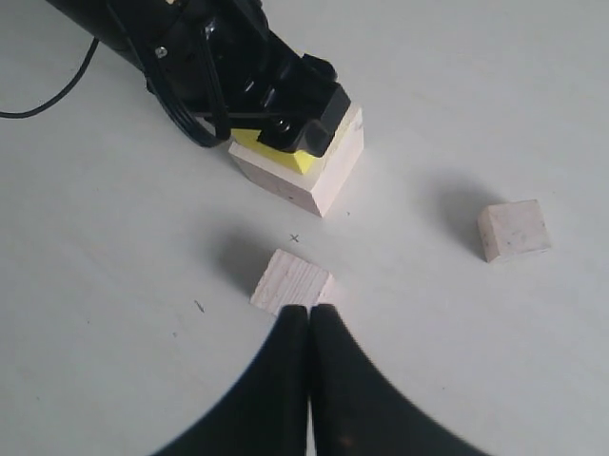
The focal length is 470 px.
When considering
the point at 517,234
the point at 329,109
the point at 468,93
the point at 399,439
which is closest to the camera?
the point at 399,439

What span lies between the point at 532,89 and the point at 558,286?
0.180m

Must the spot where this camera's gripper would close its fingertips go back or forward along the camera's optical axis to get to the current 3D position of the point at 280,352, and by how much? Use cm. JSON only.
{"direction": "back", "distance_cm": 3.1}

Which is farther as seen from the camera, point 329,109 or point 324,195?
point 324,195

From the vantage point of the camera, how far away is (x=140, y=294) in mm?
440

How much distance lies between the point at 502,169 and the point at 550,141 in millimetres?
49

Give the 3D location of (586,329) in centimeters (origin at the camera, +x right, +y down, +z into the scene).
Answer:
(22.2, 9.4, 37.1)

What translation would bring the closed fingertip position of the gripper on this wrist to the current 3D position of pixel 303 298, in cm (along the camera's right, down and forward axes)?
(-0.1, 3.6, 24.5)

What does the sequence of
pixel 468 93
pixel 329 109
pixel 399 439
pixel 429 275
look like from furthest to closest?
pixel 468 93 → pixel 429 275 → pixel 329 109 → pixel 399 439

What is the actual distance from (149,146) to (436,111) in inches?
11.30

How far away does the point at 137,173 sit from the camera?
0.477 metres

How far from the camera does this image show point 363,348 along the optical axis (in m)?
0.395

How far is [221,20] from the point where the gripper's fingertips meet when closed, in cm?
17.9

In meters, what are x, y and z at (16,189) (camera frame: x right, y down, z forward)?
(-0.300, -0.021, 0.496)

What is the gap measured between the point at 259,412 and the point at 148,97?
18.99 inches

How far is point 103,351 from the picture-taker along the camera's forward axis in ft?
1.416

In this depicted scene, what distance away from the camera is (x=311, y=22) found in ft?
1.617

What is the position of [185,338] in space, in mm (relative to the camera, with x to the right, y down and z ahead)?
(-106, 116, 422)

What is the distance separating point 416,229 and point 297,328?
1.088ft

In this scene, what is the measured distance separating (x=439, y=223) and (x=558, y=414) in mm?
170

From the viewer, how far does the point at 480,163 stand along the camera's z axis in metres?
0.422

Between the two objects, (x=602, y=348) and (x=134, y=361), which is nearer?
(x=602, y=348)

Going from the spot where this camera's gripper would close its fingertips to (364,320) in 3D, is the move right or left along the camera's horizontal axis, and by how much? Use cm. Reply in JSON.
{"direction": "right", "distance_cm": 5.1}

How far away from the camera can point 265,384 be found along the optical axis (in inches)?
3.10

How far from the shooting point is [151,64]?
0.226 meters

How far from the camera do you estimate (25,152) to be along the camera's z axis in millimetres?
507

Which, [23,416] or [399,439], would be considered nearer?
[399,439]
